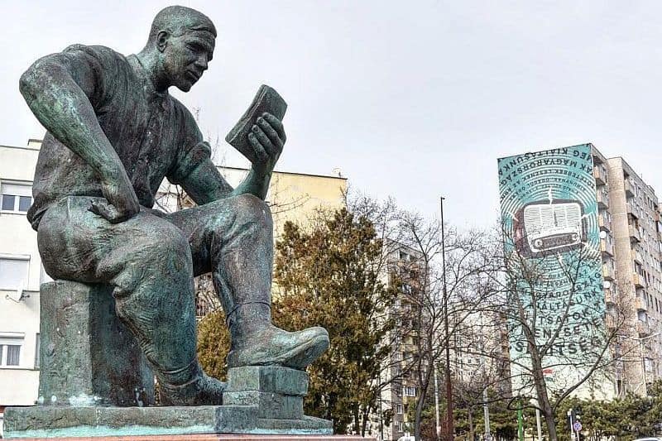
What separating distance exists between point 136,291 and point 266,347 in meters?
0.56

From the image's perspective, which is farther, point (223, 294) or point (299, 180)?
point (299, 180)

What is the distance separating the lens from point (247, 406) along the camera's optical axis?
3072 millimetres

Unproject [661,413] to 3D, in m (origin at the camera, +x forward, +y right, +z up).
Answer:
(45.19, 18.52, -10.80)

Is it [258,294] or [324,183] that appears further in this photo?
[324,183]

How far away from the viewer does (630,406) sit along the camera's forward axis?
44.2 metres

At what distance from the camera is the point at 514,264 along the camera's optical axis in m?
32.1

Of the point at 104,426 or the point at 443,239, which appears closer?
the point at 104,426

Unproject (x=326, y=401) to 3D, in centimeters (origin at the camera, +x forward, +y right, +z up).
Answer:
(2291, -13, -515)

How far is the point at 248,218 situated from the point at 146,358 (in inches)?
30.6

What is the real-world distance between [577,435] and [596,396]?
13419 millimetres

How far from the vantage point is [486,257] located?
101 feet

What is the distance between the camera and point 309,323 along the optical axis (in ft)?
75.2

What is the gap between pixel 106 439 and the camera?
2.80 metres

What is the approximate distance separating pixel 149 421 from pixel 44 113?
1290 mm

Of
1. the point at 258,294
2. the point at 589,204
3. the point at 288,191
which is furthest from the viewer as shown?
the point at 589,204

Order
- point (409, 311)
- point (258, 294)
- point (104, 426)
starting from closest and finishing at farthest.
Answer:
point (104, 426) → point (258, 294) → point (409, 311)

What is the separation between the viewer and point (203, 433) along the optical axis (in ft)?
9.53

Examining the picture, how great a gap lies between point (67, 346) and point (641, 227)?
228 ft

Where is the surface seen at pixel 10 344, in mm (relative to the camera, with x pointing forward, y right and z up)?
(28234, -11222, -4344)

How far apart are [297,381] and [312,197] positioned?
35734 mm

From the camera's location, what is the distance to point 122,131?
12.0 feet

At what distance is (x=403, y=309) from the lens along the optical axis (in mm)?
29250
